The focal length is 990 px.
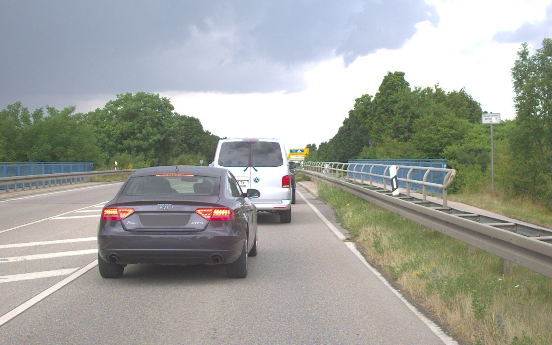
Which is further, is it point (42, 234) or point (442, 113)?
point (442, 113)

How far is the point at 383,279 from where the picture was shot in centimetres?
1223

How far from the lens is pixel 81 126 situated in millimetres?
63271

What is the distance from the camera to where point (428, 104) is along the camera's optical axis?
67764mm

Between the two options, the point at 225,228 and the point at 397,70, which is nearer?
the point at 225,228

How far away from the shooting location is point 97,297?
10.6 metres

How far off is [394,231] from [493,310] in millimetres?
8816

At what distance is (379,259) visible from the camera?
1428 centimetres

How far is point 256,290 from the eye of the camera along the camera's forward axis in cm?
1115

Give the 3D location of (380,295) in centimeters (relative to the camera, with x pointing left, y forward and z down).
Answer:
(-117, 1076, 137)

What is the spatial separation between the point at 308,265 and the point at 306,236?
5.00 metres

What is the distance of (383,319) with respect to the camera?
906cm

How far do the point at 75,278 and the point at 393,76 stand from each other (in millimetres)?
60086

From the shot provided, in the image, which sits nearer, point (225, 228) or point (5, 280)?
point (225, 228)

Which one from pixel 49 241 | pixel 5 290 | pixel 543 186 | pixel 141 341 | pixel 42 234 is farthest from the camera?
pixel 543 186

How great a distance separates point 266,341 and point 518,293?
104 inches

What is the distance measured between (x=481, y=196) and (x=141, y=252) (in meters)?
20.3

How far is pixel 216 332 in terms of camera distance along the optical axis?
8429 mm

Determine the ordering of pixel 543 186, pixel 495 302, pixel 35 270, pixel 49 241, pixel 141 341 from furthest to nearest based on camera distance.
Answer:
pixel 543 186 → pixel 49 241 → pixel 35 270 → pixel 495 302 → pixel 141 341

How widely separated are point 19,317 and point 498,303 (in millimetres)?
4409

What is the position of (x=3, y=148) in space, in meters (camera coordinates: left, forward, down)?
(16.54, 60.13, -1.26)

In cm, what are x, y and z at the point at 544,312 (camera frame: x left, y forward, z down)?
(-227, 824, 119)

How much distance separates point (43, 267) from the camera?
1351 cm
